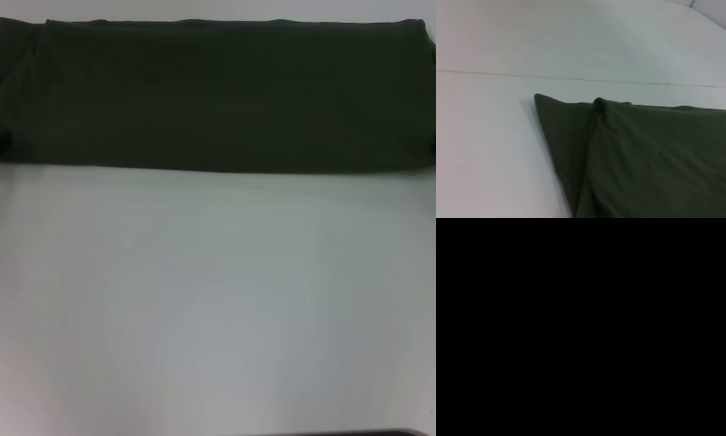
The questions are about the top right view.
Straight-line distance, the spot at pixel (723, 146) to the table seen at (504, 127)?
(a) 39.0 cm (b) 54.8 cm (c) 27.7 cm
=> (c)
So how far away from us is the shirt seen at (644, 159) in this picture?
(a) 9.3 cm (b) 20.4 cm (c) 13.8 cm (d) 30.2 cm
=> (d)
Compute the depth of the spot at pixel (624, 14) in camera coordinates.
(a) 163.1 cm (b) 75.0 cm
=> (b)
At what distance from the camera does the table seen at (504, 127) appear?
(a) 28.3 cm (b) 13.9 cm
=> (a)
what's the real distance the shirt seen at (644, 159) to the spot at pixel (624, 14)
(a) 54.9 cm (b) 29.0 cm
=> (a)
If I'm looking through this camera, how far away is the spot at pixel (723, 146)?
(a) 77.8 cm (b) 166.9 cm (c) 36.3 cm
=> (c)
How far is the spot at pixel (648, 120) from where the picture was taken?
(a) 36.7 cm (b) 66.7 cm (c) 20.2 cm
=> (a)
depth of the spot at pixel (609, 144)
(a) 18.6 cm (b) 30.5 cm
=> (b)
